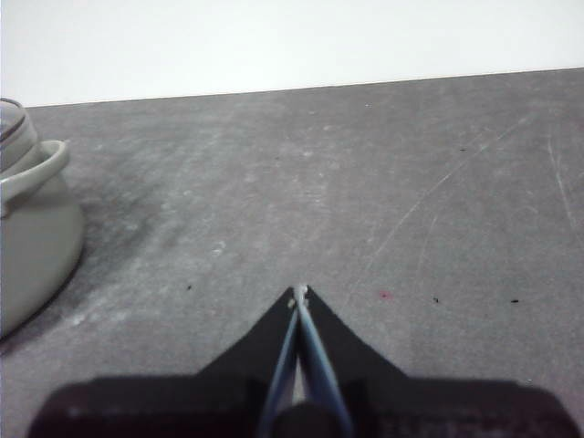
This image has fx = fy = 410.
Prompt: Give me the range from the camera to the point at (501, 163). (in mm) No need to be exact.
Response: 447 millimetres, roughly.

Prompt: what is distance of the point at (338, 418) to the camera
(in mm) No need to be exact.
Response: The point at (338, 418) sits about 76 millimetres away.

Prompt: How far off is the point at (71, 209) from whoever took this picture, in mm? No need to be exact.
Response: That's 358 millimetres.

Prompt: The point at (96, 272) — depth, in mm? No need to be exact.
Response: The point at (96, 272) sits about 373 millimetres away.

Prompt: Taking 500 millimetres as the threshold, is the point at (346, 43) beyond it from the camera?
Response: Yes

